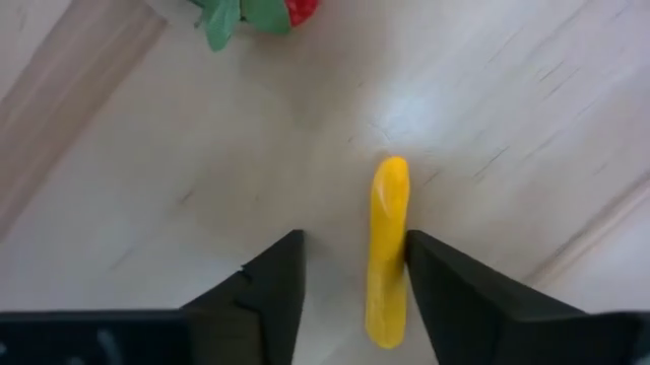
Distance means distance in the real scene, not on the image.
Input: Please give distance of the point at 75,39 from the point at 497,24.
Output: approx. 117 mm
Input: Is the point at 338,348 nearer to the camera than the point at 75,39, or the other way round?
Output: the point at 75,39
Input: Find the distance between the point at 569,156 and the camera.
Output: approx. 104 mm
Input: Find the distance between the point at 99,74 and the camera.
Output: approx. 91 mm
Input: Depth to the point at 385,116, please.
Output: approx. 98 mm
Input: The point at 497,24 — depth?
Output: approx. 93 mm
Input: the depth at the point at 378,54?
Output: approx. 93 mm
